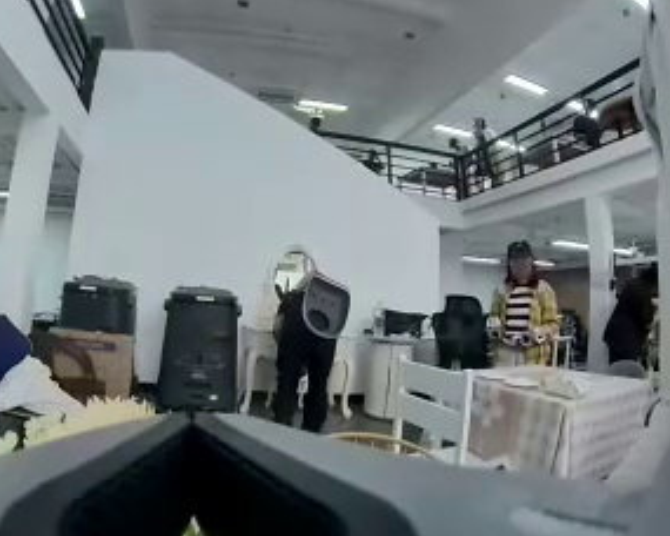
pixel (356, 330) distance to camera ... 3.76 metres
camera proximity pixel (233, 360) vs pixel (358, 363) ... pixel (233, 360)
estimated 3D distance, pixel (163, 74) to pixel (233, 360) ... 3.04 metres
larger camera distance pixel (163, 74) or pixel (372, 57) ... pixel (372, 57)
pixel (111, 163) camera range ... 2.88 metres
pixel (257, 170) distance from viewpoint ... 3.47 metres
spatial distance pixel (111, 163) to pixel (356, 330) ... 3.00 metres
